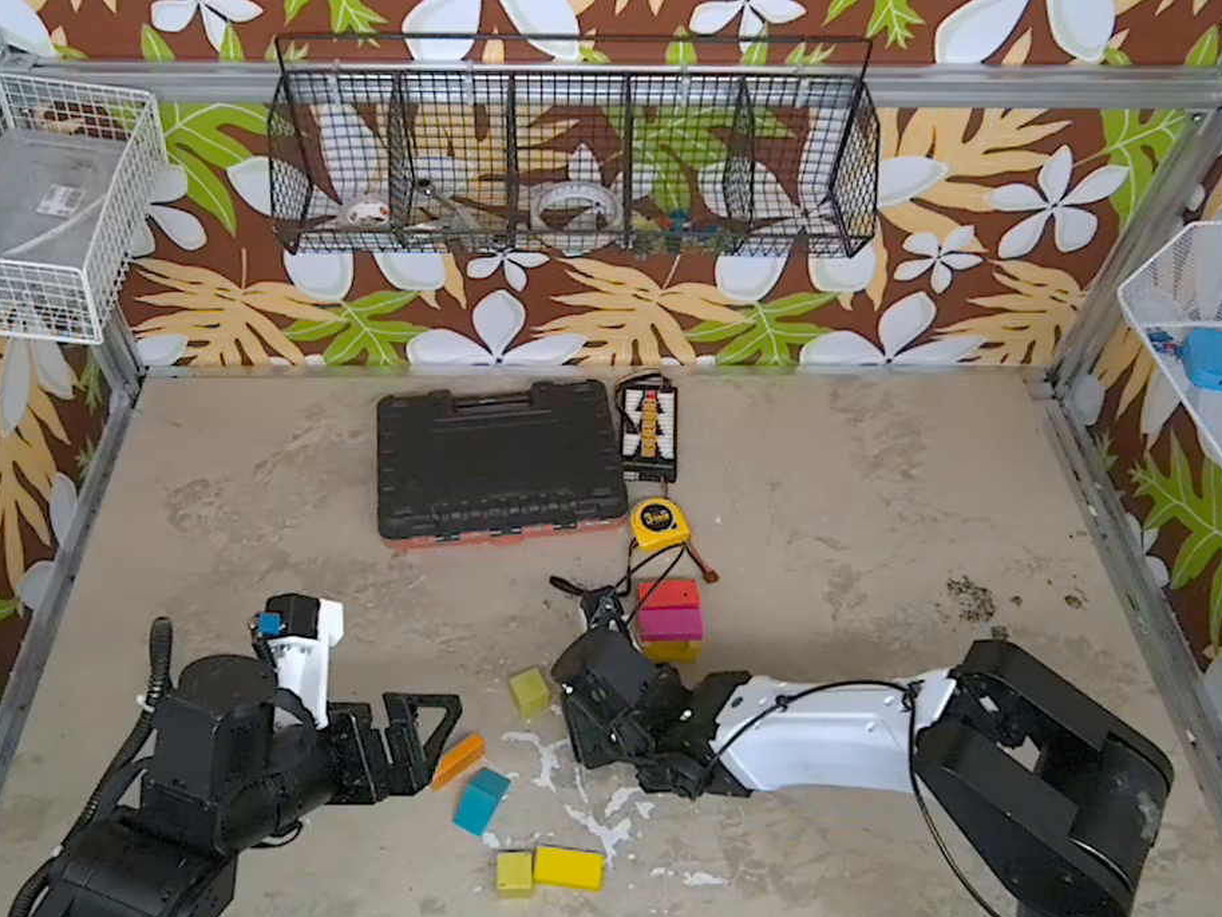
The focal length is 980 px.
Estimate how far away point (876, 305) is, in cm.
119.7
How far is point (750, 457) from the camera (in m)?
1.142
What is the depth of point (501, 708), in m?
0.946
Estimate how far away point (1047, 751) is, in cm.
53.5
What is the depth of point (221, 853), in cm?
55.8
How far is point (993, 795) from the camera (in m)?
0.485
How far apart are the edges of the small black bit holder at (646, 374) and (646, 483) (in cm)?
14.9
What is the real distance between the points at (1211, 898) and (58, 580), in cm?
117.1
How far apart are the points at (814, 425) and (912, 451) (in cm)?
11.7
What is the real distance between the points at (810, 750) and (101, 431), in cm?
98.0
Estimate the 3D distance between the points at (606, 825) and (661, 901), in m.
0.079
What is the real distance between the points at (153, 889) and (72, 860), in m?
0.050
